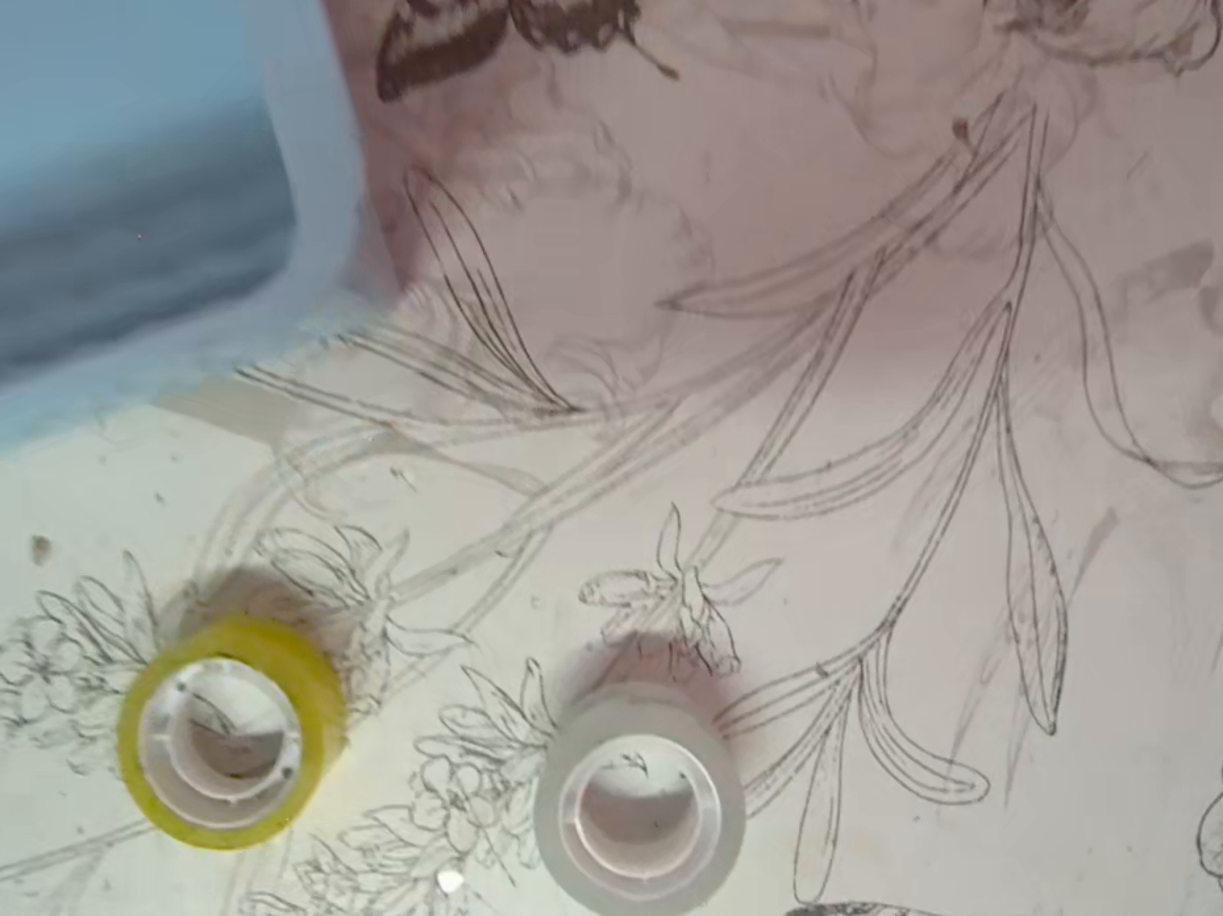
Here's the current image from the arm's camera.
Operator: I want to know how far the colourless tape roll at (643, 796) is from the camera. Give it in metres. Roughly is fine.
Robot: 0.21 m.
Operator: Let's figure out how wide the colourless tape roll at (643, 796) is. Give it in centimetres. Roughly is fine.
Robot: 5 cm.
